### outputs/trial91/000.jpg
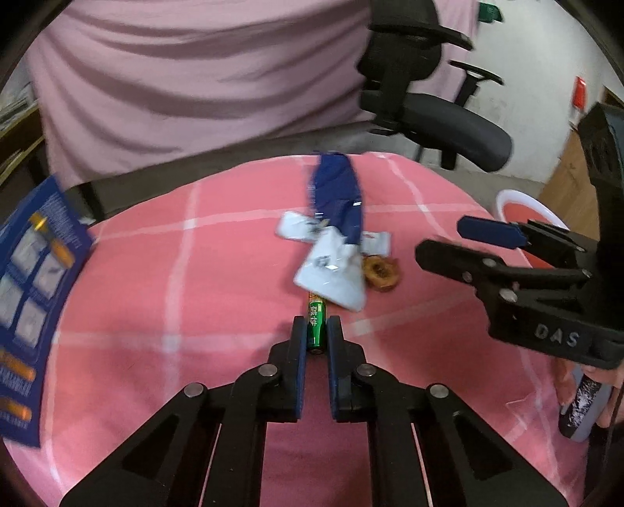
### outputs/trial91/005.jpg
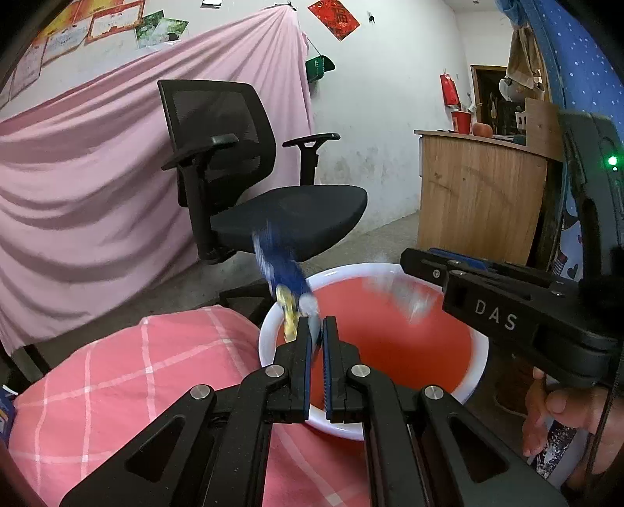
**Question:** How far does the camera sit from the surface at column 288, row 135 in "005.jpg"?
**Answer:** 40.2 in

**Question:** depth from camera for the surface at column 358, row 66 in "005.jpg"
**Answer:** 45.0 in

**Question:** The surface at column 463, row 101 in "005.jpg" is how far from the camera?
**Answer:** 84.9 in

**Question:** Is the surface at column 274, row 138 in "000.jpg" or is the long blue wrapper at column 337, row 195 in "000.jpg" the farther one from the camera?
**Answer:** The surface at column 274, row 138 in "000.jpg"

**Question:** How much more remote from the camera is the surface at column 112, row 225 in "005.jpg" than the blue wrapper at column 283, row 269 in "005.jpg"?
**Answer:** 20.9 in

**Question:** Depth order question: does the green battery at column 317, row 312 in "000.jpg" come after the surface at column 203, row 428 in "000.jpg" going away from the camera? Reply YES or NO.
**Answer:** YES

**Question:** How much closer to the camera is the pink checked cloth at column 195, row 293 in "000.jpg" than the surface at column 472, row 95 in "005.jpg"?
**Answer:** 83.0 in

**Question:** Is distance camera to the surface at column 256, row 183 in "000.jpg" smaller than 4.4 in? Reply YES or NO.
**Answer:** NO

